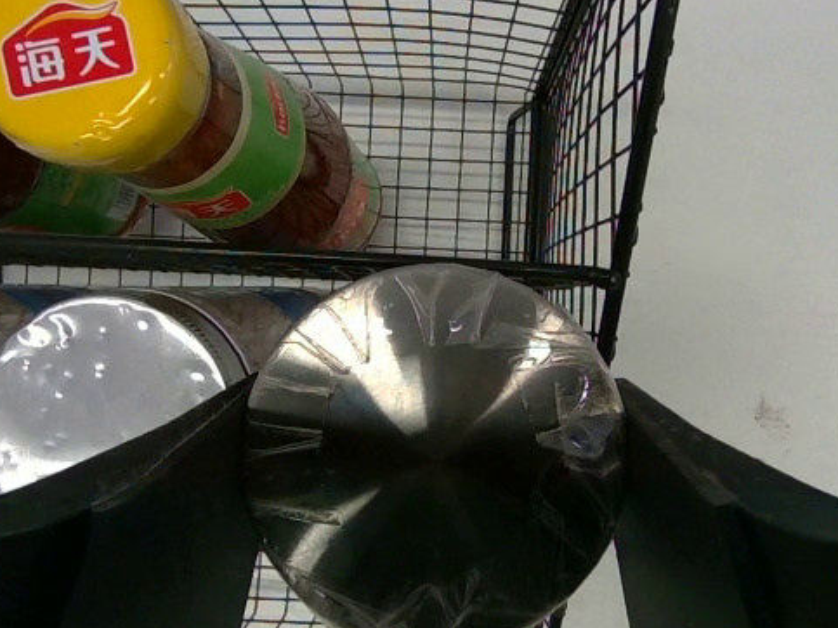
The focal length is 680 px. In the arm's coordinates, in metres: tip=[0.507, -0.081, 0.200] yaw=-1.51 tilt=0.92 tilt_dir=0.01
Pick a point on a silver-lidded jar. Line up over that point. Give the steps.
Silver-lidded jar: pixel (431, 458)
Going straight down, the gripper lands at: (441, 389)
Error right in the picture ≈ -0.003 m
Error up in the picture ≈ -0.008 m
Picture right, in the arm's axes = (cos(yaw), sin(yaw)) = (cos(-1.51), sin(-1.51)) = (0.061, -0.998)
Picture up, in the arm's axes = (-sin(yaw), cos(yaw)) = (0.998, 0.061)
Move = error right × picture right + error up × picture up = -0.003 × (0.061, -0.998) + (-0.008) × (0.998, 0.061) = (-0.008, 0.003) m
Target = tip + move = (0.507, -0.081) + (-0.008, 0.003) = (0.499, -0.078) m
Distance to move = √((-0.008)² + 0.003²) = 0.009 m
Lined up to begin with (within 0.02 m)? 0.009 < 0.02, so yes
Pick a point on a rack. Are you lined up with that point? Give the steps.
Rack: pixel (658, 42)
Going straight down, the gripper lands at: (441, 389)
Error right in the picture ≈ 0.036 m
Error up in the picture ≈ 0.062 m
Picture right, in the arm's axes = (cos(yaw), sin(yaw)) = (cos(-1.51), sin(-1.51)) = (0.061, -0.998)
Picture up, in the arm's axes = (-sin(yaw), cos(yaw)) = (0.998, 0.061)
Move = error right × picture right + error up × picture up = 0.036 × (0.061, -0.998) + 0.062 × (0.998, 0.061) = (0.064, -0.032) m
Target = tip + move = (0.507, -0.081) + (0.064, -0.032) = (0.571, -0.113) m
Distance to move = √(0.064² + (-0.032)²) = 0.072 m
Lined up (within 0.02 m)? 0.072 ≥ 0.02, so no
